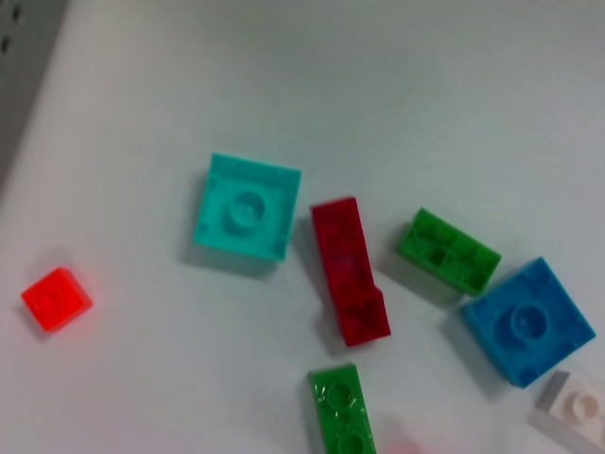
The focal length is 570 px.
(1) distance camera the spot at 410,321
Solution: The spot at 410,321 lies at roughly 0.202 m from the camera.
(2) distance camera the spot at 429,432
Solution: The spot at 429,432 lies at roughly 0.197 m from the camera.
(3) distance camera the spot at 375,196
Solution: The spot at 375,196 lies at roughly 0.207 m from the camera.
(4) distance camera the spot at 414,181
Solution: The spot at 414,181 lies at roughly 0.208 m from the camera.
